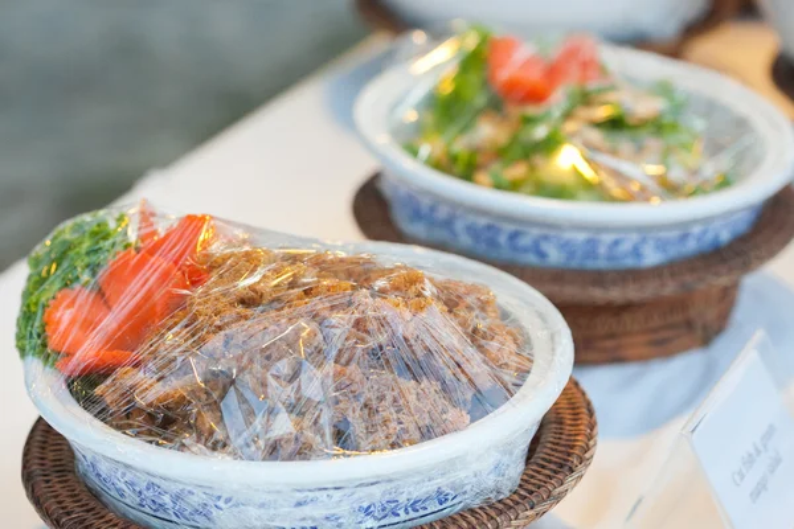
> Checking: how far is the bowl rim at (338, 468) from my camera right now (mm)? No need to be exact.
653
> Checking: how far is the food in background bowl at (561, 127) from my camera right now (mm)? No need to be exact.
1045
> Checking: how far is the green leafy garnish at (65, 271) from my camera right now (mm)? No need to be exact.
742
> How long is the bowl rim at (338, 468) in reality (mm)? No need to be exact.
222
